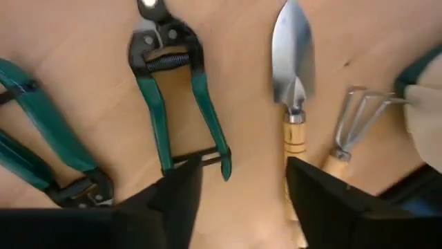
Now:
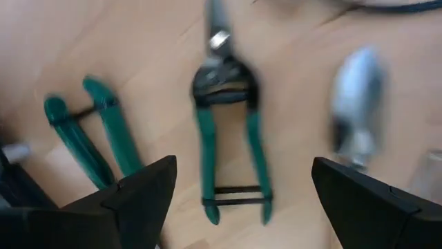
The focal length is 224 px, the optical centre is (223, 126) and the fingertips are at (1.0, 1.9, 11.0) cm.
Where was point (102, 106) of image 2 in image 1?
[19, 93]
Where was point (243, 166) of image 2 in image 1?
[196, 131]
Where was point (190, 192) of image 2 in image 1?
[148, 168]
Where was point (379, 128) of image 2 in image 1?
[312, 76]
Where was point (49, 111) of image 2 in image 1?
out of view
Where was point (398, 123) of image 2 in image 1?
[323, 69]
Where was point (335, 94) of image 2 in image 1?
[269, 49]
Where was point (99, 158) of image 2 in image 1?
[30, 155]
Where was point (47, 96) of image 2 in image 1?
out of view
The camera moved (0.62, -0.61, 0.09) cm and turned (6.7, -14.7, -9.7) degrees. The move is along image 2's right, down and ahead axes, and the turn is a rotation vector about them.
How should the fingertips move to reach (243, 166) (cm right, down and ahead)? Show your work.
Match in image 1: (196, 131)
Lens distortion: small
Without the rotation = (196, 131) rotated by (-6.7, 14.7, 9.7) degrees = (251, 158)
Disparity in x = 251 − 243 = 8 px, too small to triangulate
Depth ≈ 16.7 cm
Right of the camera = (x − centre x) × depth / focal length = (243 − 223) × 16.7 / 224 = 1.5 cm
Down from the camera = (y − centre y) × depth / focal length = (166 − 126) × 16.7 / 224 = 3.0 cm
From the fingertips = (right, down, depth) − fingertips = (1.5, 3.0, 16.7) − (1.0, 1.9, 11.0) = (0.5, 1.1, 5.7) cm
Between the fingers? no
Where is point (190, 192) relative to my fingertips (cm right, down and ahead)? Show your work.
Match in image 1: (148, 168)
Lens distortion: small
Without the rotation = (148, 168) rotated by (-6.7, 14.7, 9.7) degrees = (199, 185)
Disparity in x = 199 − 190 = 9 px, too small to triangulate
Depth ≈ 18.2 cm
Right of the camera = (x − centre x) × depth / focal length = (190 − 223) × 18.2 / 224 = -2.7 cm
Down from the camera = (y − centre y) × depth / focal length = (192 − 126) × 18.2 / 224 = 5.4 cm
From the fingertips = (right, down, depth) − fingertips = (-2.7, 5.4, 18.2) − (1.0, 1.9, 11.0) = (-3.7, 3.5, 7.2) cm
Between the fingers? no
